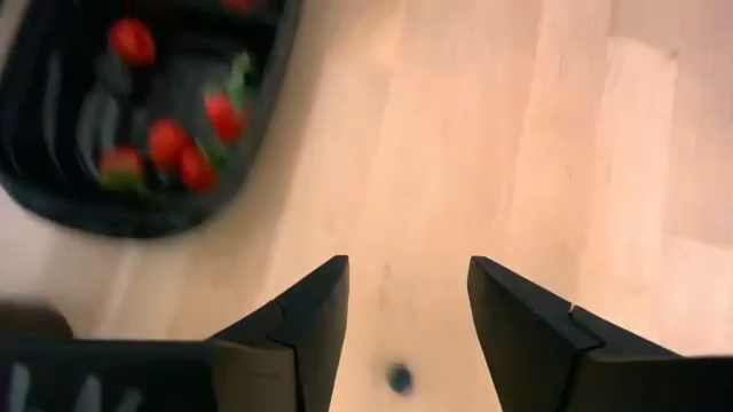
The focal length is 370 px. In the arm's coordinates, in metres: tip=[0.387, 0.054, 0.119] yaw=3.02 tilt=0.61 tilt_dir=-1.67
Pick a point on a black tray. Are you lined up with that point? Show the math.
Black tray: pixel (67, 120)
Where the gripper would land if lowered straight down: (390, 292)
Error right in the image ≈ -0.207 m
Error up in the image ≈ 0.107 m
Image right, in the arm's axes = (cos(yaw), sin(yaw)) = (cos(3.02), sin(3.02)) = (-0.993, 0.121)
Image up, in the arm's axes = (-sin(yaw), cos(yaw)) = (-0.121, -0.993)
Move = error right × image right + error up × image up = -0.207 × (-0.993, 0.121) + 0.107 × (-0.121, -0.993) = (0.193, -0.131) m
New position = tip + move = (0.387, 0.054) + (0.193, -0.131) = (0.580, -0.077) m
Length of the move = √(0.193² + (-0.131)²) = 0.233 m
Lined up (within 0.02 m)? 0.233 ≥ 0.02, so no
